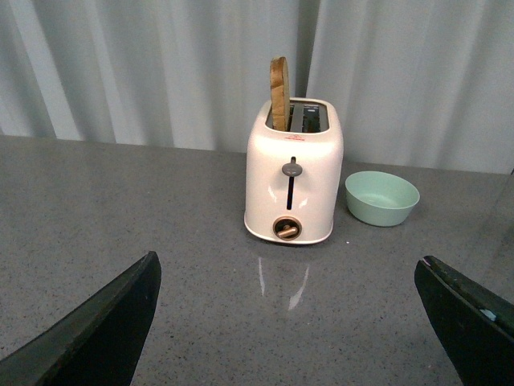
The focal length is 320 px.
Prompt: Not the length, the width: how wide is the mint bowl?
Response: 4.6 inches.

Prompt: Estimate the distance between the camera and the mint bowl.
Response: 23.3 inches.

